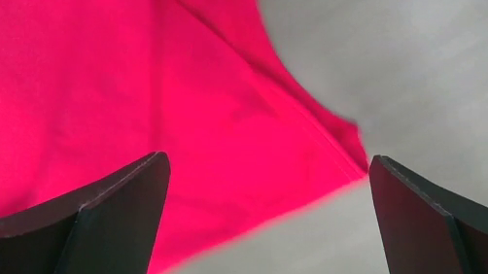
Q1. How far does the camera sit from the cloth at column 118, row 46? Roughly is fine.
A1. 0.26 m

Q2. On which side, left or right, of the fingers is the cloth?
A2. left

